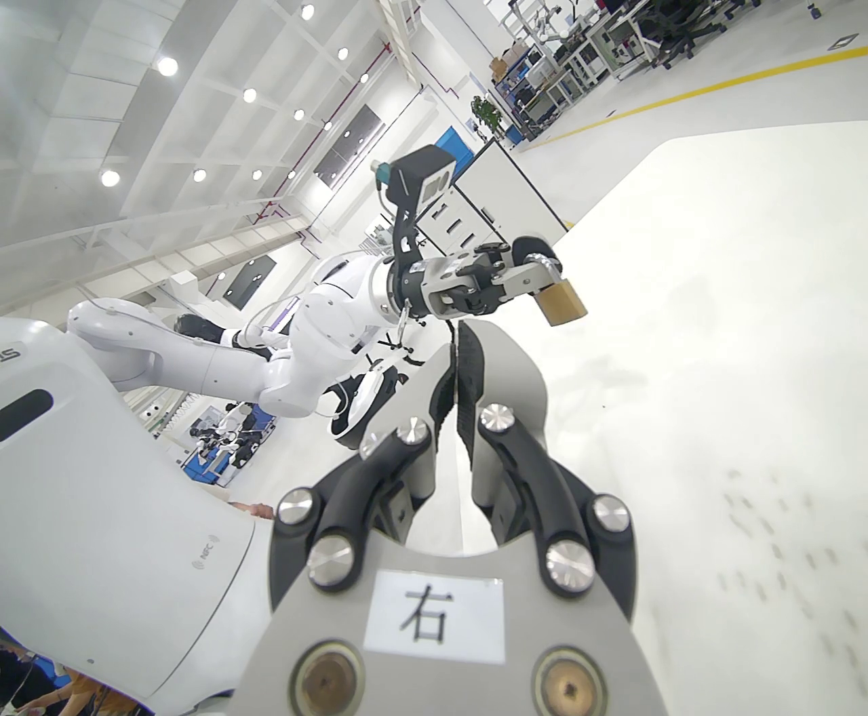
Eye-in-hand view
> What width must the gripper clear to close on the padlock at (562, 302)?
Probably around 2.9 cm.
